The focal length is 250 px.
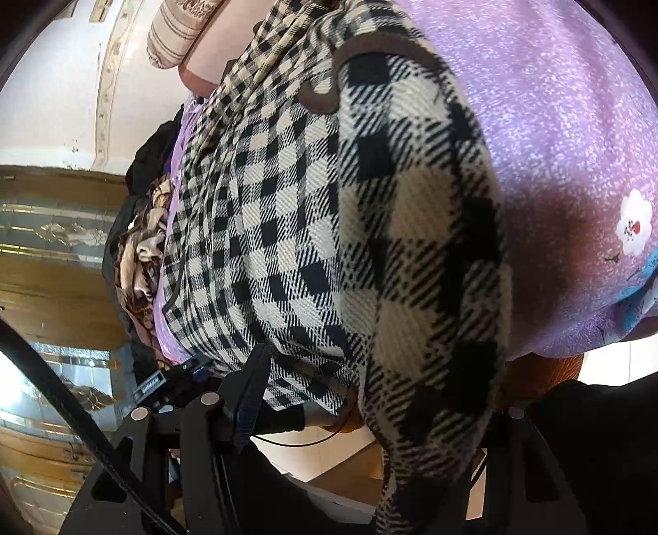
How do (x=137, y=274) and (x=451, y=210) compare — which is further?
(x=137, y=274)

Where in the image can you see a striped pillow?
(180, 29)

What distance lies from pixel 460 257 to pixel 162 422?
0.366ft

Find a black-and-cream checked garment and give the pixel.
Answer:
(312, 214)

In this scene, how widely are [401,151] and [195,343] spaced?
29.3cm

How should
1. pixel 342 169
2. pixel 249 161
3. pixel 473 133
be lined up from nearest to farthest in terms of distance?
pixel 473 133, pixel 342 169, pixel 249 161

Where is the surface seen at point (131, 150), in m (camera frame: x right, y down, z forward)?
(-1.107, -0.759, 0.977)

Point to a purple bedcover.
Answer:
[554, 123]

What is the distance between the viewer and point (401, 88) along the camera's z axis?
0.195ft

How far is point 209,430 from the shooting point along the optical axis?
2.58 inches

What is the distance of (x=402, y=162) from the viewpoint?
0.207 ft

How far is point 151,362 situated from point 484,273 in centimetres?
60.5

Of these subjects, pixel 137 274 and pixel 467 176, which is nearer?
pixel 467 176

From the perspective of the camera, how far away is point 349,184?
79mm

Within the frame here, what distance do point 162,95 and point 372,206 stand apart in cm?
127.0

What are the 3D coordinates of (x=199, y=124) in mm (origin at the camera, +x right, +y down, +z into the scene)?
(-206, -262, 319)

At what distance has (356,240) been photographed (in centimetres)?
8.1

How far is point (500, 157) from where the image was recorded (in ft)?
0.206

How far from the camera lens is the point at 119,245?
52.6cm

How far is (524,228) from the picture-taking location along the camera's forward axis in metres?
0.062
